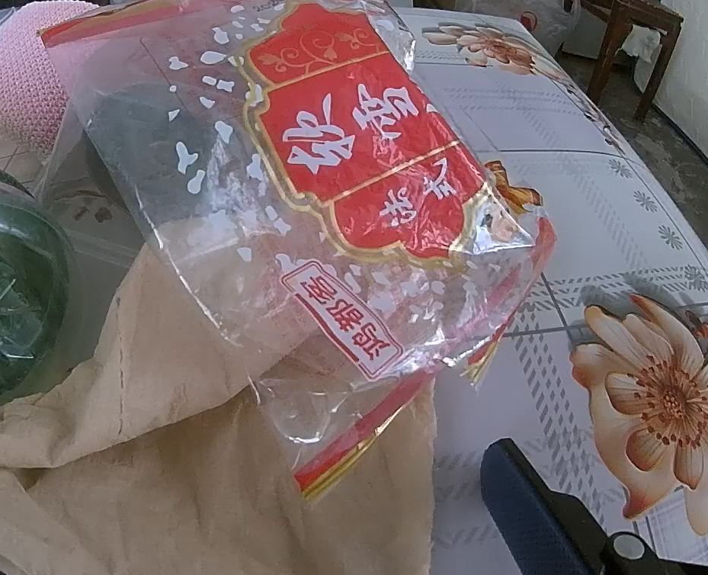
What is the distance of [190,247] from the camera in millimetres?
96

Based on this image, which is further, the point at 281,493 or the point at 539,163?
the point at 539,163

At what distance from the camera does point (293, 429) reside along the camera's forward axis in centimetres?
9.7

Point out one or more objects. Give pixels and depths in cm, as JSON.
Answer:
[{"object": "red label", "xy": [354, 160], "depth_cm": 11.4}, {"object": "stool", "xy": [628, 16], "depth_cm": 110.4}, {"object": "beige paper", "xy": [200, 541], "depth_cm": 9.2}]

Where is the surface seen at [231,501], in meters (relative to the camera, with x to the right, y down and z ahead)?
(-0.028, 0.051, 0.101)

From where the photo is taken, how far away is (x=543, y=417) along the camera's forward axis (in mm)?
136

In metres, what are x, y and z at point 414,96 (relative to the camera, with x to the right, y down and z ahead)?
(0.018, -0.053, 0.123)

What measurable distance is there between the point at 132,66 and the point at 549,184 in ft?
0.612

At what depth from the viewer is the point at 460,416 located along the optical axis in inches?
5.28

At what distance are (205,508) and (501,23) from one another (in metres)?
0.454

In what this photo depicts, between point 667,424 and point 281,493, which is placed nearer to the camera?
point 281,493

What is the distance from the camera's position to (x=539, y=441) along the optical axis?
130 mm

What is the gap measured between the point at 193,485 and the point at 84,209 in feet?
0.432

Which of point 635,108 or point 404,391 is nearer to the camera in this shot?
point 404,391

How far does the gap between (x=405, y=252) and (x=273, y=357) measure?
0.043 metres

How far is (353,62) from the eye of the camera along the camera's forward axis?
0.380 feet

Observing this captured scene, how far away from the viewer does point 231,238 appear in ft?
0.329

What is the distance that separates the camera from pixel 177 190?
0.097 meters
